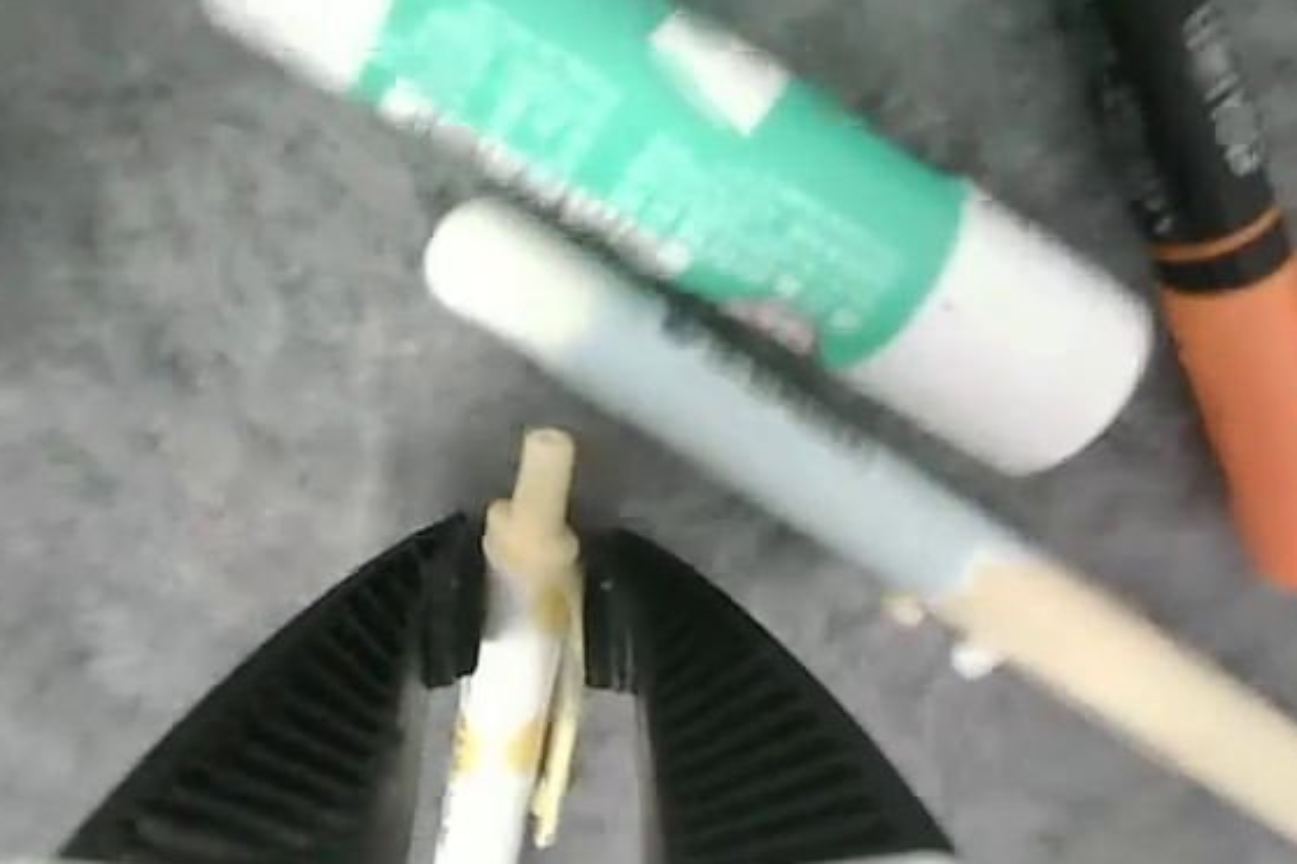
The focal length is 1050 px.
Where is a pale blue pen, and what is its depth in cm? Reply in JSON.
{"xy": [769, 438], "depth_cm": 10.6}
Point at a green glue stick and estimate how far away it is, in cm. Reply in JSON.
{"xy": [653, 131], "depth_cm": 8.5}
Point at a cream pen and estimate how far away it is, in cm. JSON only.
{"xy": [501, 760], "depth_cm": 11.8}
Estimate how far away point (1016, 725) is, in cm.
12.8
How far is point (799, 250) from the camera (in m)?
0.088
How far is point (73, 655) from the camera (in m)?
0.128
